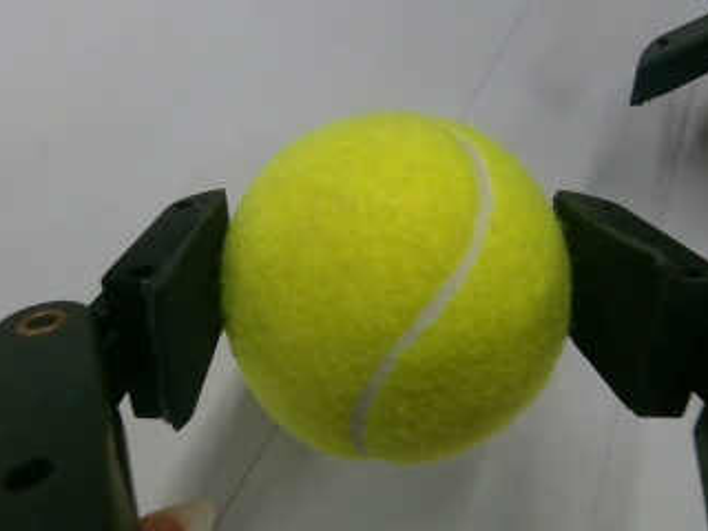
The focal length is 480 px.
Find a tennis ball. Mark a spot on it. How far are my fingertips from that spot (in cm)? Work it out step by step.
Where the fingertips would meet: at (379, 245), depth: about 10.8 cm
Tennis ball: at (394, 266), depth: about 7.4 cm
Ahead = object depth - fingertip depth = 7.4 - 10.8 = -3.4 cm
Right of the fingertips: about 0.1 cm
Down from the fingertips: about 0.5 cm
Total distance = sqrt(ahead^2 + right^2 + down^2) = sqrt((-3.4)^2 + 0.1^2 + 0.5^2) = 3.4 cm
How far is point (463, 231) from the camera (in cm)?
7.6
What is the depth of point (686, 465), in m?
0.151
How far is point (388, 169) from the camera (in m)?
0.079
